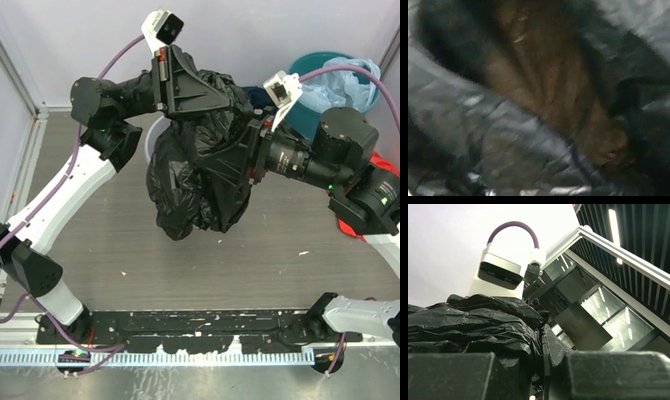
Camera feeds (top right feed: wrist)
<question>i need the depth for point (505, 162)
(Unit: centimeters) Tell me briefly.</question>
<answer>From the lens, point (505, 162) is about 7.8 cm away.</answer>
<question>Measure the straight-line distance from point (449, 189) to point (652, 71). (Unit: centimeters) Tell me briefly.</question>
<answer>Going straight from point (449, 189) to point (652, 71) covers 4.7 cm.</answer>
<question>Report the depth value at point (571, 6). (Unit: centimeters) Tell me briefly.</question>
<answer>Relative to the camera, point (571, 6) sits at a depth of 7.5 cm.</answer>
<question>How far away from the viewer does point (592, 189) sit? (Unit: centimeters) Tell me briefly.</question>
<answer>Seen from the camera, point (592, 189) lies at a depth of 7.8 cm.</answer>
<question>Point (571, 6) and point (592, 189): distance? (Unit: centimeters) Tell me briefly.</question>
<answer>The distance from point (571, 6) to point (592, 189) is 3.5 cm.</answer>
